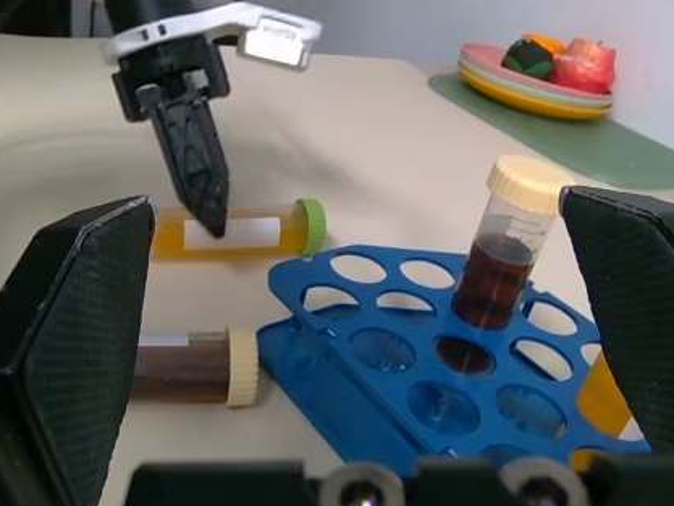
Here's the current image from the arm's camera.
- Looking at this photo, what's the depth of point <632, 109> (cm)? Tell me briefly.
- The range from the camera to point <632, 109> is 78.6 centimetres.
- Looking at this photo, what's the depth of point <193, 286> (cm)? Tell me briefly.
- The range from the camera to point <193, 286> is 33.8 centimetres.
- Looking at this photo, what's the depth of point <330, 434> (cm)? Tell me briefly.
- The range from the camera to point <330, 434> is 26.8 centimetres.
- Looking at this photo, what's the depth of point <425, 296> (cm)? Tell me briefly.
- The range from the camera to point <425, 296> is 30.1 centimetres.
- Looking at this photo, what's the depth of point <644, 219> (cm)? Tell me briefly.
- The range from the camera to point <644, 219> is 8.2 centimetres.
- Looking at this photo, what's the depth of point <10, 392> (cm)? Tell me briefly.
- The range from the camera to point <10, 392> is 6.0 centimetres.
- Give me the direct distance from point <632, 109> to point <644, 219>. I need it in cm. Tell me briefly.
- Point <644, 219> lies at a distance from point <632, 109> of about 79.5 centimetres.
